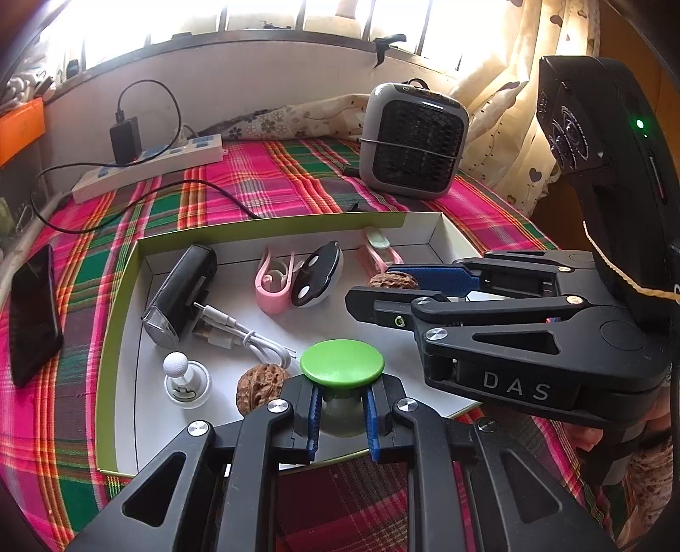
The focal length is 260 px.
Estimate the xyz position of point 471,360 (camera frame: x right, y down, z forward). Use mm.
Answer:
(36, 20, 64)

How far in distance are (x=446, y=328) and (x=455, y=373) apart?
0.048 ft

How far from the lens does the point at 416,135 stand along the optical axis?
0.24 meters

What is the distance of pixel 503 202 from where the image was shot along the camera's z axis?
37.2cm

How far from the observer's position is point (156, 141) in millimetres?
328

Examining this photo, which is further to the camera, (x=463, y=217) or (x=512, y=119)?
(x=512, y=119)

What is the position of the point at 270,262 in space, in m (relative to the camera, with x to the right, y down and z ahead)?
(-0.045, -0.017, 0.164)

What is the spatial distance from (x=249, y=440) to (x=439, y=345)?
6.1 centimetres

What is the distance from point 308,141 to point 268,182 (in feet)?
0.63

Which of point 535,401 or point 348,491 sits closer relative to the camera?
point 535,401

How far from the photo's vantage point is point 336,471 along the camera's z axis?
4.03 inches

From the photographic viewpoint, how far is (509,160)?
556 mm

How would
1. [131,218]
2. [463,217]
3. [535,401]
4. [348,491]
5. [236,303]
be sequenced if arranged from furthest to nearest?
[463,217] > [131,218] > [236,303] > [348,491] > [535,401]

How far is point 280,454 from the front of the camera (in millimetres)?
65

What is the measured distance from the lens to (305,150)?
1.219ft

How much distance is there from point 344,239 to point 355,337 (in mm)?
78

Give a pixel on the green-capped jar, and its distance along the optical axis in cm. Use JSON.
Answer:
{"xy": [341, 363], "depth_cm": 9.5}

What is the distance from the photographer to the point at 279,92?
36.9 centimetres
